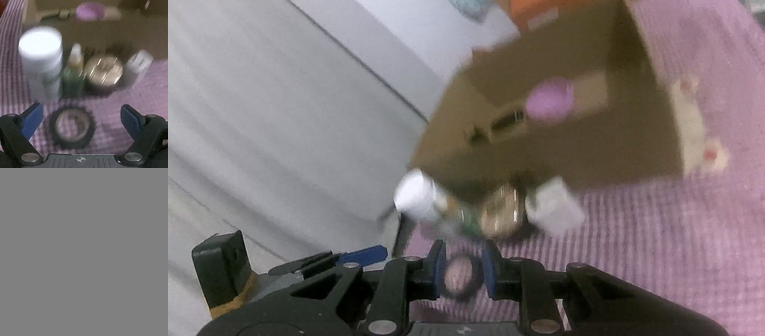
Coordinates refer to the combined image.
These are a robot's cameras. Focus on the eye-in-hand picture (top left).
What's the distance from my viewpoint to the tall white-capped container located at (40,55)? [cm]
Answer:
approx. 19.7 cm
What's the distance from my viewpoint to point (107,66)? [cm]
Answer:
approx. 27.5 cm
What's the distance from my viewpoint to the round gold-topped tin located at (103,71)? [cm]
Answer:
approx. 27.0 cm
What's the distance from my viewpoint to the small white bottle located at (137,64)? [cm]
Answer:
approx. 27.8 cm
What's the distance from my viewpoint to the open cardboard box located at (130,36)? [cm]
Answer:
approx. 25.4 cm
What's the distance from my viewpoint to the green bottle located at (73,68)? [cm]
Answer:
approx. 22.5 cm
